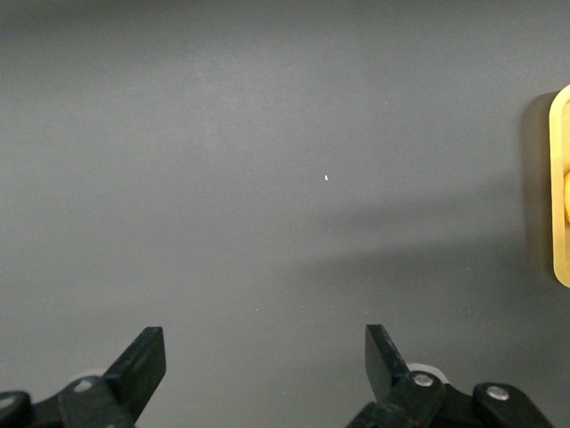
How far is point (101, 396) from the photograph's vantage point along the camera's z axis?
0.328ft

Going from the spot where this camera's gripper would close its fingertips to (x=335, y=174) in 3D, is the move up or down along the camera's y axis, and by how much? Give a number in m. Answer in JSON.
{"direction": "up", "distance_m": 0.121}

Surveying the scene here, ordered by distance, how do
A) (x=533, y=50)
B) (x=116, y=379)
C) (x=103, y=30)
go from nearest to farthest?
(x=116, y=379)
(x=533, y=50)
(x=103, y=30)

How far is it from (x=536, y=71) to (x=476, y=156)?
0.394ft

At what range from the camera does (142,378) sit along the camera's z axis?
0.421 feet

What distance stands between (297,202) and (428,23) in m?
0.276

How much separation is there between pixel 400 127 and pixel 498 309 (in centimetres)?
29.5

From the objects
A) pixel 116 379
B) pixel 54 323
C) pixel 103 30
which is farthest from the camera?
pixel 54 323

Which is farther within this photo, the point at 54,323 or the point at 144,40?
the point at 54,323

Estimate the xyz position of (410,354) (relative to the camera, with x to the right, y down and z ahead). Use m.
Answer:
(0.183, 0.204, 0.513)

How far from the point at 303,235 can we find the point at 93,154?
0.317 m

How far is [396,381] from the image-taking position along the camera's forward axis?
113 mm

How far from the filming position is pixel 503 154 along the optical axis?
44.6 centimetres

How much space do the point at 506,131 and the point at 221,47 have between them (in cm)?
38.3

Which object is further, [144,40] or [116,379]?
[144,40]

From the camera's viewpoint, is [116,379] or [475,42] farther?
[475,42]

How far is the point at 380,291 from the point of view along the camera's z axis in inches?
19.50

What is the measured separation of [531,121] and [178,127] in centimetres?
46.0

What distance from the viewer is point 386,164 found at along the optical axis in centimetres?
45.9

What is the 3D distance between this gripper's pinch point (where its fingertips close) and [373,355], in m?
0.053

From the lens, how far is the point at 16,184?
0.499 meters

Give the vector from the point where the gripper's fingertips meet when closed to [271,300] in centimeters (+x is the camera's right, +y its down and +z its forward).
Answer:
(-1.4, 5.9, 34.5)

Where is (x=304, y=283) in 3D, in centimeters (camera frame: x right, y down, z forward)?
(2.4, 9.4, 50.1)

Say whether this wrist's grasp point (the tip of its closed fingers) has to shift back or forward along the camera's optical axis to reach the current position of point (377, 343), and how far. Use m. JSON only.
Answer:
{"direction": "back", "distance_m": 0.032}

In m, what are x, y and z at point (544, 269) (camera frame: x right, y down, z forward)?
(0.355, 0.072, 0.473)

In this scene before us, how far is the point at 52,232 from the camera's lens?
1.675 ft

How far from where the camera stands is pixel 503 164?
449 mm
